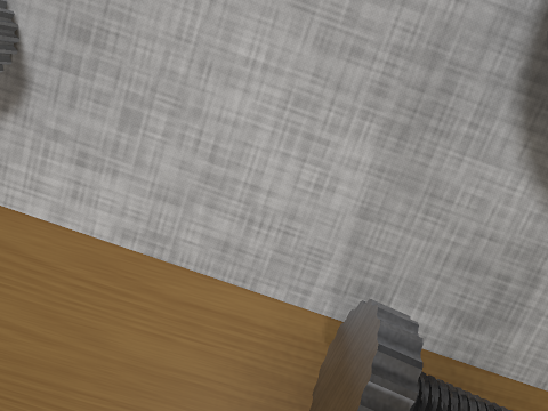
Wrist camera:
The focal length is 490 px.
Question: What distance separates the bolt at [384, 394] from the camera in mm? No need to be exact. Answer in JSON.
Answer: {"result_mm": 128}

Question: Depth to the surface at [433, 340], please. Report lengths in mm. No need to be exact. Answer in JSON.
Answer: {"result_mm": 172}

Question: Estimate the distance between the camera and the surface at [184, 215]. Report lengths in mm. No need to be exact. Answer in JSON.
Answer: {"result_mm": 165}

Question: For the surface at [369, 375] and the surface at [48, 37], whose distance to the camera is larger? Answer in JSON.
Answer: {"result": "surface at [48, 37]"}

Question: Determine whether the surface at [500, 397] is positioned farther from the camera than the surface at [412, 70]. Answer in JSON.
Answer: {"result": true}

